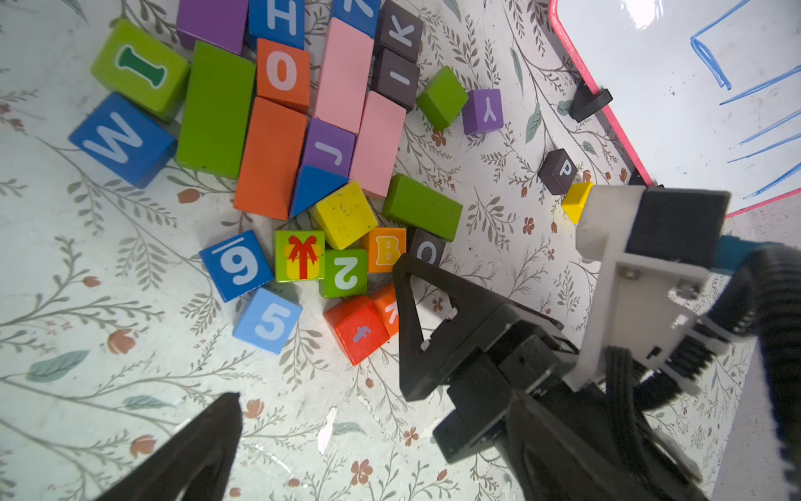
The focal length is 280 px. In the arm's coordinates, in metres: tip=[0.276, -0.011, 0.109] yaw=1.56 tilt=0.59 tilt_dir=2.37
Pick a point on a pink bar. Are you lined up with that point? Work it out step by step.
Pink bar: at (382, 119)
Spot straight below the gripper: (316, 318)
Offset right in the image ≈ 0.044 m
Offset up in the image ≈ 0.125 m
Image right, in the arm's axes = (cos(yaw), sin(yaw)) = (cos(1.56), sin(1.56)) = (0.011, 1.000)
Image up, in the arm's axes = (-sin(yaw), cos(yaw)) = (-1.000, 0.011)
Move = offset right × image right + offset up × image up = 0.044 × (0.011, 1.000) + 0.125 × (-1.000, 0.011) = (-0.125, 0.045) m
Goal = tip + move = (0.276, -0.011) + (-0.125, 0.045) = (0.151, 0.034) m
Distance to move = √((-0.125)² + 0.045²) = 0.133 m
Lined up (within 0.02 m)? 0.133 ≥ 0.02, so no
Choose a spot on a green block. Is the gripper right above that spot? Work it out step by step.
Green block: at (223, 74)
Spot straight below the gripper: (316, 318)
Offset right in the image ≈ -0.049 m
Offset up in the image ≈ 0.132 m
Image right, in the arm's axes = (cos(yaw), sin(yaw)) = (cos(1.56), sin(1.56)) = (0.011, 1.000)
Image up, in the arm's axes = (-sin(yaw), cos(yaw)) = (-1.000, 0.011)
Move = offset right × image right + offset up × image up = -0.049 × (0.011, 1.000) + 0.132 × (-1.000, 0.011) = (-0.133, -0.048) m
Goal = tip + move = (0.276, -0.011) + (-0.133, -0.048) = (0.143, -0.059) m
Distance to move = √((-0.133)² + (-0.048)²) = 0.141 m
Lined up (within 0.02 m)? 0.141 ≥ 0.02, so no
